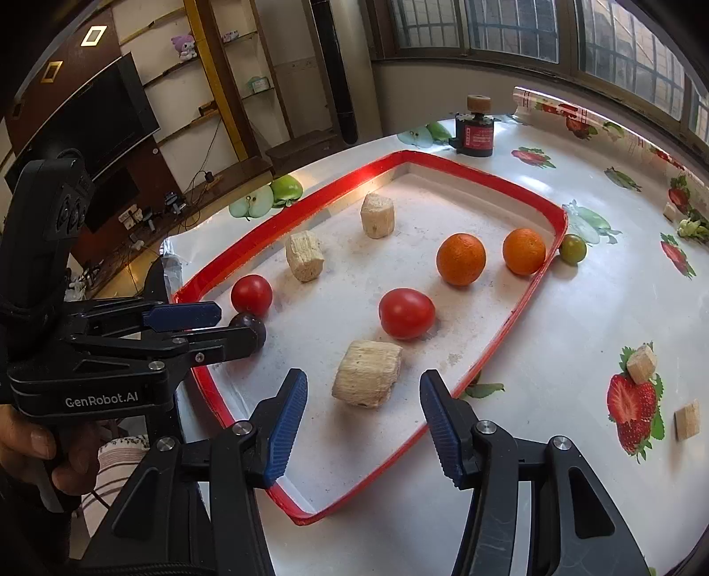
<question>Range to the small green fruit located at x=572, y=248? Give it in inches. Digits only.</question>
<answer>6.9</answer>
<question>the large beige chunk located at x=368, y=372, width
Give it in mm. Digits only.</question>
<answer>29</answer>
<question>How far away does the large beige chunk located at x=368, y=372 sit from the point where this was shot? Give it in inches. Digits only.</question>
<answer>5.1</answer>
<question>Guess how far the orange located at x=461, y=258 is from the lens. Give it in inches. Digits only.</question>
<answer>6.5</answer>
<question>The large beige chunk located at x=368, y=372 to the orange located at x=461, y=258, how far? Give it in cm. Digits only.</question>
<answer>9.5</answer>
